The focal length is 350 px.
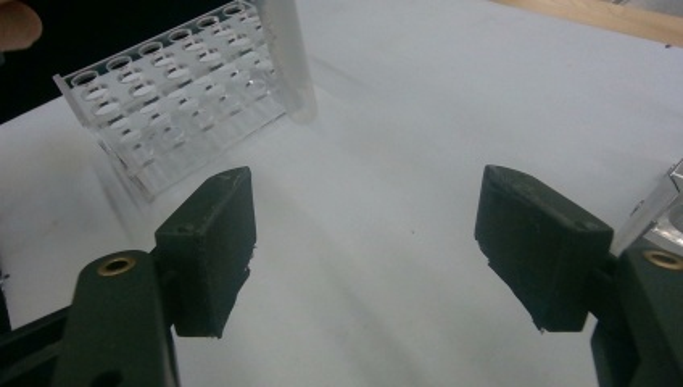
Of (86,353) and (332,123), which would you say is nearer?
(86,353)

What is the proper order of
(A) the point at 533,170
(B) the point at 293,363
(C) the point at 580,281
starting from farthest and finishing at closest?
(A) the point at 533,170
(B) the point at 293,363
(C) the point at 580,281

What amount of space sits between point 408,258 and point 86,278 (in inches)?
6.36

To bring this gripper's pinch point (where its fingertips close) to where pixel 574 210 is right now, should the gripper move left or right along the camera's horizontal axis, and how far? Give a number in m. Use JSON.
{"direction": "right", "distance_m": 0.041}

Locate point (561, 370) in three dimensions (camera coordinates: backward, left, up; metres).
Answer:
(-0.155, -0.099, -0.079)

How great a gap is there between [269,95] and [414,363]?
0.214 meters

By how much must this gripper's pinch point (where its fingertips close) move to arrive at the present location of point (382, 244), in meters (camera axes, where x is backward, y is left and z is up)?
(-0.095, -0.016, -0.024)

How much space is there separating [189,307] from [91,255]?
0.207 m

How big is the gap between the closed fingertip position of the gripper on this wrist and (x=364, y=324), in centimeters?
9.0

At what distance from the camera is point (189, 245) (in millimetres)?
68

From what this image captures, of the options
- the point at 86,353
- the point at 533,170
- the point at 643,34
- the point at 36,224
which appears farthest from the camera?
the point at 643,34

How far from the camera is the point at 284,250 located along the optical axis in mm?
213

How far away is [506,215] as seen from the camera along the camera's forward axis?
3.46 inches

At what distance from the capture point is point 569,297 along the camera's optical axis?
0.241ft

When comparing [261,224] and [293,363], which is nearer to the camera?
[293,363]

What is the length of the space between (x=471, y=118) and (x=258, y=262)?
18.7cm

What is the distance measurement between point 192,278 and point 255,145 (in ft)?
0.714

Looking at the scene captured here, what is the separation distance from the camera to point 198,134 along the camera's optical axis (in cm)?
25.6

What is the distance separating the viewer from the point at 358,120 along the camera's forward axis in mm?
282

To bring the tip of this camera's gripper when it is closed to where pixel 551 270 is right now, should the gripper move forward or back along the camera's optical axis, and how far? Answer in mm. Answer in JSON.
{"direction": "back", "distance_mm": 38}

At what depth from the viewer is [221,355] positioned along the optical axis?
17.8 cm

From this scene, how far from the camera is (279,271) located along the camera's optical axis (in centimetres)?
20.4

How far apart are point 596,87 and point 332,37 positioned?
246 millimetres

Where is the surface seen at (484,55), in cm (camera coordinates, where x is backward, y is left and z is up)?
(-31.7, -13.0, 12.5)

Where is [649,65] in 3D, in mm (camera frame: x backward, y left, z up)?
(-277, -246, 102)

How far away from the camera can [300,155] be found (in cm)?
26.4

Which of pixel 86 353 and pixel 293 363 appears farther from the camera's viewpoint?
pixel 293 363
